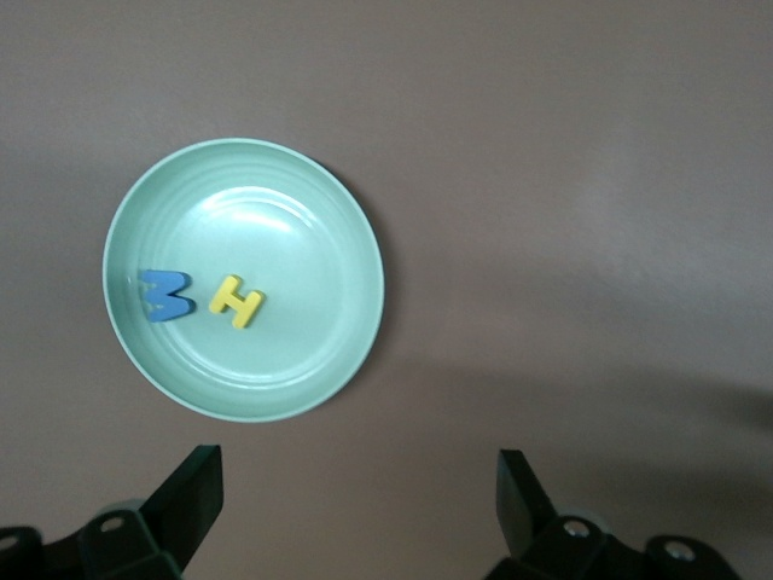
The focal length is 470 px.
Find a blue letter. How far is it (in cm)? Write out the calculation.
Position in the image: (166, 294)
Edges: (162, 271), (171, 319)
Apparent span = sqrt((171 - 162)^2 + (319 - 271)^2) = 49 px
Physical span ≈ 3.5 cm
Distance = focal length * physical span / apparent span = 470 * 3.5 / 49 = 33.6 cm
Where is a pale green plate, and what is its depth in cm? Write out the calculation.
Position in the image: (350, 204)
Edges: (243, 139), (243, 422)
Apparent span = 422 - 139 = 283 px
Physical span ≈ 19.9 cm
Distance = focal length * physical span / apparent span = 470 * 19.9 / 283 = 33.0 cm
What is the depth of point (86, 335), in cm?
36.2
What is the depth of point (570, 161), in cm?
33.1
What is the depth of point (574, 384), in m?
0.355
